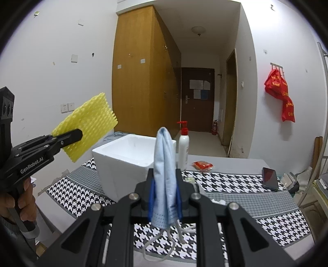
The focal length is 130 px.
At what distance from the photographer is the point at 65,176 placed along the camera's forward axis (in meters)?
0.41

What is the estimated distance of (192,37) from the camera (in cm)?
220.3

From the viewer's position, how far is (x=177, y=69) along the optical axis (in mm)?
2946

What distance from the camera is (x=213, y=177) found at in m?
0.45

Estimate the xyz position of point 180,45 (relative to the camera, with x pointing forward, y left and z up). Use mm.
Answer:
(2743, -435, 2609)

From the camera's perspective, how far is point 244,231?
1.88 inches

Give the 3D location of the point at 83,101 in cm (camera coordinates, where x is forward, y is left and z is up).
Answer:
(115.4, 90.2, 43.0)

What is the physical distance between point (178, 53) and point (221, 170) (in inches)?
139.62

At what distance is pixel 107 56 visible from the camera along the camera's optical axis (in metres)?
1.33

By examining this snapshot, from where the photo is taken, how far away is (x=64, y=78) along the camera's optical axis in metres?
0.83

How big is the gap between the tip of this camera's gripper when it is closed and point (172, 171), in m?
0.03

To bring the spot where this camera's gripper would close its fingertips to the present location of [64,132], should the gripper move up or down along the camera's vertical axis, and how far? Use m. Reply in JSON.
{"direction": "up", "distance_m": 0.046}

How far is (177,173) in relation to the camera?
0.10 metres

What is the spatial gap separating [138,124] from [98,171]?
1.38 meters

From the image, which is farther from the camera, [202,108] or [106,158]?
[202,108]

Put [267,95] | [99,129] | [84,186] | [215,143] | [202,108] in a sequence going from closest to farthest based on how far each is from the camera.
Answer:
[99,129] < [84,186] < [267,95] < [215,143] < [202,108]

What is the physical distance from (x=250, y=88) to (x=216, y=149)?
165.9cm

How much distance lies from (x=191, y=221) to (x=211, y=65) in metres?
4.21

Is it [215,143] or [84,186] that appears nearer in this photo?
[84,186]

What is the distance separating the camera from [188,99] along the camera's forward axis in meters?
3.79

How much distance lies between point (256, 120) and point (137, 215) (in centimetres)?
150.5

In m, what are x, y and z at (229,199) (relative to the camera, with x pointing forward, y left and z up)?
(0.330, -0.208, -0.190)

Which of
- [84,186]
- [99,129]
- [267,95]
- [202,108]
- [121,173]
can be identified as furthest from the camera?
[202,108]

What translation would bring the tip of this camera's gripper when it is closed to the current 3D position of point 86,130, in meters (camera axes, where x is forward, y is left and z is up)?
(0.047, 0.128, 0.052)

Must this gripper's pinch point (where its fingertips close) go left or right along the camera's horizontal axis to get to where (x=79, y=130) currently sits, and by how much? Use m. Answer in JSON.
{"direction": "left", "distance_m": 0.129}

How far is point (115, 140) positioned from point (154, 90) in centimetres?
140.6
